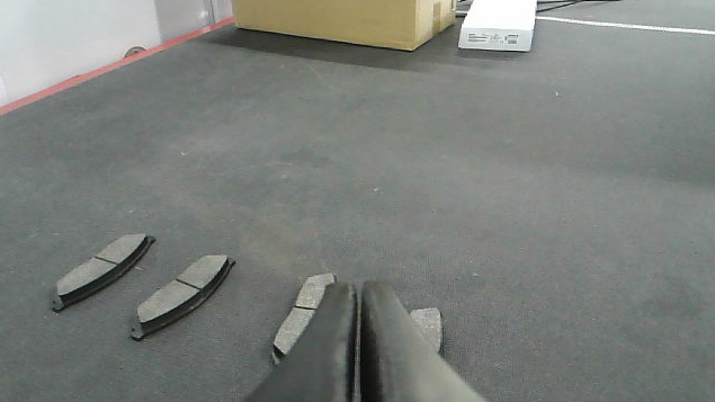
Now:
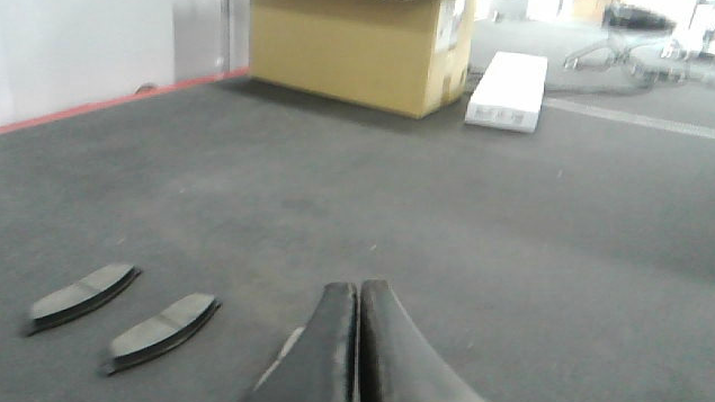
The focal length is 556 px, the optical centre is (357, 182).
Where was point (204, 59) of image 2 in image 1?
[187, 13]
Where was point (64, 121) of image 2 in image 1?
[59, 95]
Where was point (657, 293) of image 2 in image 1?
[655, 203]
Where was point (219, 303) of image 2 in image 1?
[232, 261]
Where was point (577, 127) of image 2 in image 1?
[573, 41]
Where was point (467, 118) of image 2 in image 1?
[461, 44]
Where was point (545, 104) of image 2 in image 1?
[539, 18]
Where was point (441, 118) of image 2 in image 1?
[435, 47]
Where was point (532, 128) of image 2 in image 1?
[527, 47]
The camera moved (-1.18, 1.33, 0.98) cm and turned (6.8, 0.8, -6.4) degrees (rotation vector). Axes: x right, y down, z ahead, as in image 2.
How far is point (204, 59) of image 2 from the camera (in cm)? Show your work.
In image 1: (187, 13)
Lens distortion: small
Without the rotation = (187, 13) rotated by (-6.8, -0.8, 6.4) degrees = (200, 65)
Parallax in y = 65 - 59 = 6 px, too small to triangulate
Estimated depth ~ 135.9 cm
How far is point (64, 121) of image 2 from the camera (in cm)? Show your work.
In image 1: (59, 95)
Lens distortion: small
Without the rotation = (59, 95) rotated by (-6.8, -0.8, 6.4) degrees = (61, 128)
Parallax in y = 128 - 121 = 7 px, too small to triangulate
Estimated depth ~ 97.1 cm
